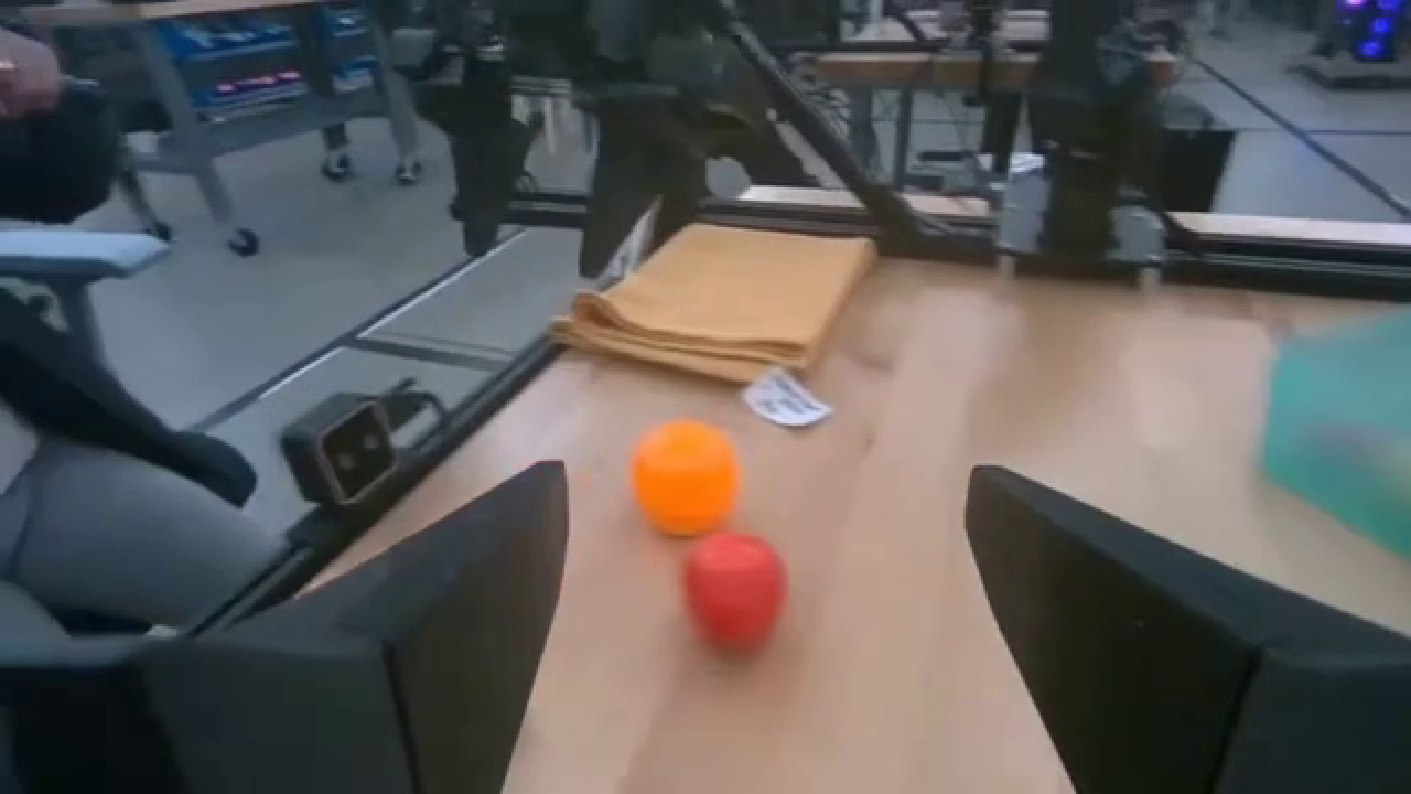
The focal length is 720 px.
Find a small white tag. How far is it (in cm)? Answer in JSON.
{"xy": [777, 395], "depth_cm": 44.7}
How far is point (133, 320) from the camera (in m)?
2.830
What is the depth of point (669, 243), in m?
0.643
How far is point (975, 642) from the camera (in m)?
0.291
